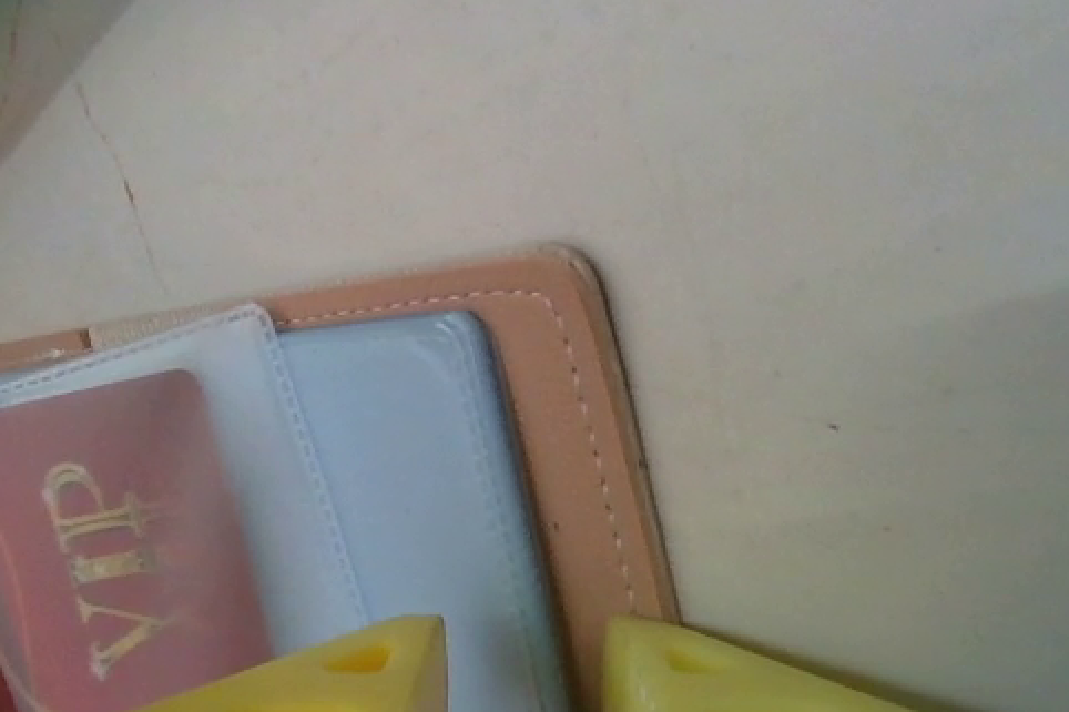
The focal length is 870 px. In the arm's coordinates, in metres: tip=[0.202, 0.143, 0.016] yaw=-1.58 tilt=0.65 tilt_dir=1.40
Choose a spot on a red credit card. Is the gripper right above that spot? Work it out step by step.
Red credit card: pixel (78, 557)
Where the gripper would land: (540, 649)
Error right in the picture ≈ -0.059 m
Error up in the picture ≈ -0.002 m
Picture right, in the arm's axes = (cos(yaw), sin(yaw)) = (cos(-1.58), sin(-1.58)) = (-0.009, -1.000)
Picture up, in the arm's axes = (-sin(yaw), cos(yaw)) = (1.000, -0.009)
Move = error right × picture right + error up × picture up = -0.059 × (-0.009, -1.000) + (-0.002) × (1.000, -0.009) = (-0.001, 0.059) m
New position = tip + move = (0.202, 0.143) + (-0.001, 0.059) = (0.201, 0.202) m
Length of the move = √((-0.001)² + 0.059²) = 0.059 m
Lined up (within 0.02 m)? 0.059 ≥ 0.02, so no
